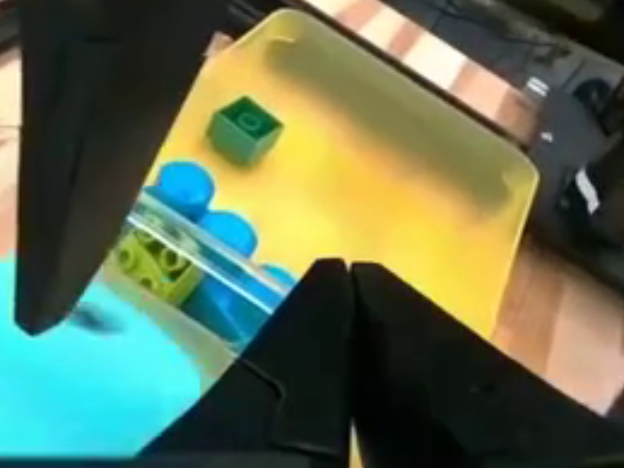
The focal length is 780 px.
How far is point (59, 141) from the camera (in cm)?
12.0
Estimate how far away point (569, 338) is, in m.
0.474
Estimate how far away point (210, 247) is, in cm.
33.1
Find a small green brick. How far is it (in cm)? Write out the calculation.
Location: (242, 131)
Edge pixels: (220, 109), (264, 154)
Apparent size = sqrt((264 - 220)**2 + (154 - 109)**2) = 63 px
Physical size ~ 3.9 cm
Distance from the camera = focal length * physical size / apparent size = 780 * 3.9 / 63 = 48.3 cm
